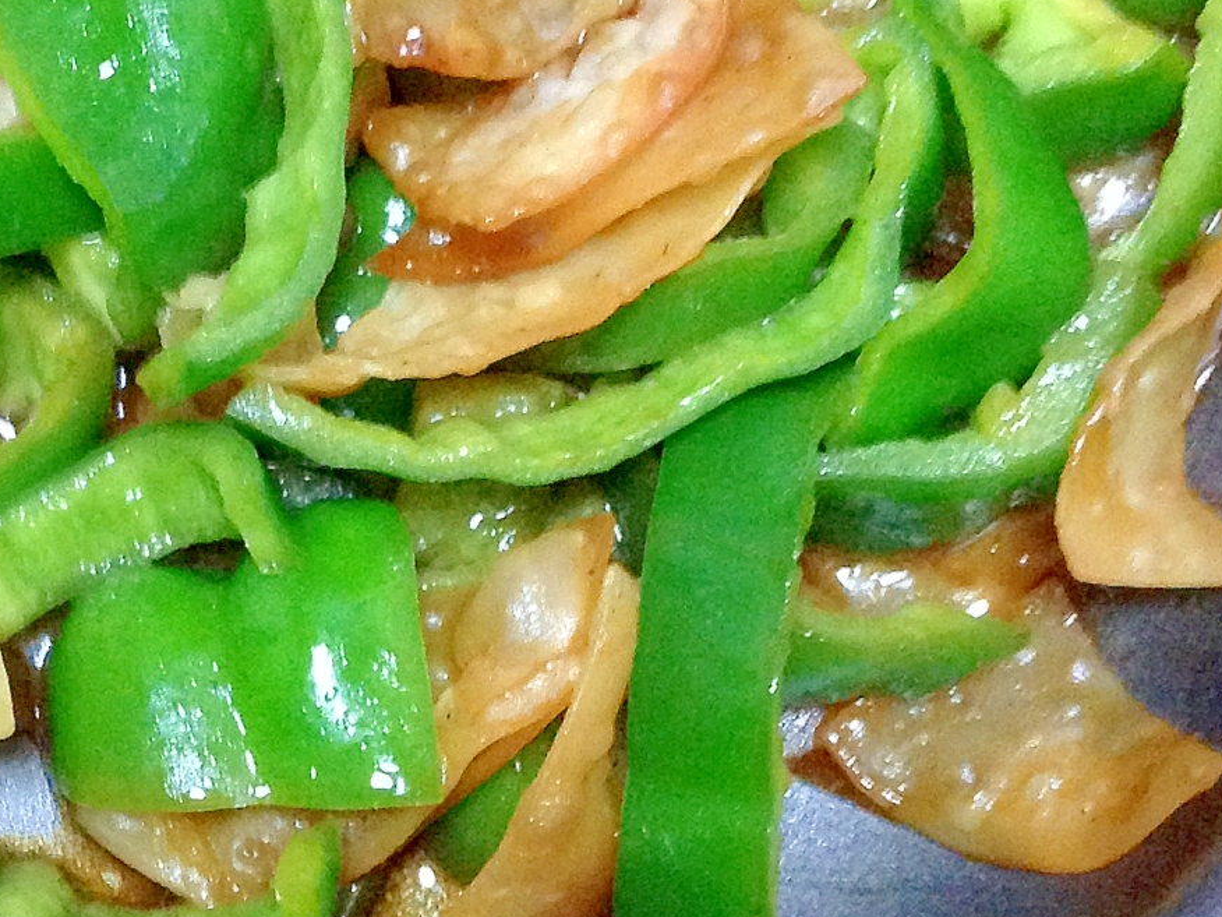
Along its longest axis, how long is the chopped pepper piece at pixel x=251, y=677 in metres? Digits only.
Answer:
0.039
